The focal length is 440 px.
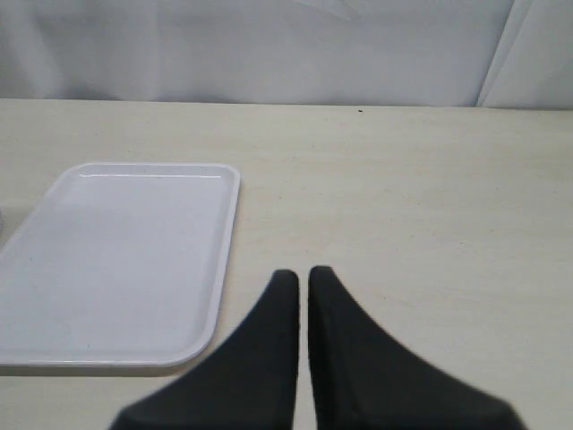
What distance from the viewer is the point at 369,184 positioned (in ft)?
1.649

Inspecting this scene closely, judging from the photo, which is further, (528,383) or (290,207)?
(290,207)

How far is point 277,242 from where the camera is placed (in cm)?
41.9

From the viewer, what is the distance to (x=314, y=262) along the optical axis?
0.395 metres

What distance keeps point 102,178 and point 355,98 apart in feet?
1.268

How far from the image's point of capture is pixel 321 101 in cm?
69.0

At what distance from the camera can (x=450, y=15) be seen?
59.5 cm

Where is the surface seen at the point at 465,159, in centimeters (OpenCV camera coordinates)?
(22.4, -4.9, 55.4)

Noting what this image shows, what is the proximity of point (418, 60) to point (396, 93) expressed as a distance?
0.187 feet

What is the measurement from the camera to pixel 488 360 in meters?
0.318

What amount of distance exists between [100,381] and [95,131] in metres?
0.395

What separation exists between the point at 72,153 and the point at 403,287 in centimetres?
42.7

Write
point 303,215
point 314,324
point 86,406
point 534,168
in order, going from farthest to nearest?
point 534,168 → point 303,215 → point 86,406 → point 314,324

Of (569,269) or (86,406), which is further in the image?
(569,269)

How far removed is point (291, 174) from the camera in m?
0.521

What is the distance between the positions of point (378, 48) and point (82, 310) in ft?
1.653

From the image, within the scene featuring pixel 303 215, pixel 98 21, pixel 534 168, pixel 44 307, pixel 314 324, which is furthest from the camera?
pixel 98 21

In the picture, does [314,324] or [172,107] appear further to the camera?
[172,107]

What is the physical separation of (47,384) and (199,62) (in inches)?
19.31

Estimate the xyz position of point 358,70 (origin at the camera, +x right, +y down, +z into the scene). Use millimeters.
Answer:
(108, -189, 653)

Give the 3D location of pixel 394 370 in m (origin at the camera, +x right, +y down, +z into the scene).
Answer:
(0.017, 0.026, 0.067)

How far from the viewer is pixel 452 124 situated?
640 mm

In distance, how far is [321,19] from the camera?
61.1 cm
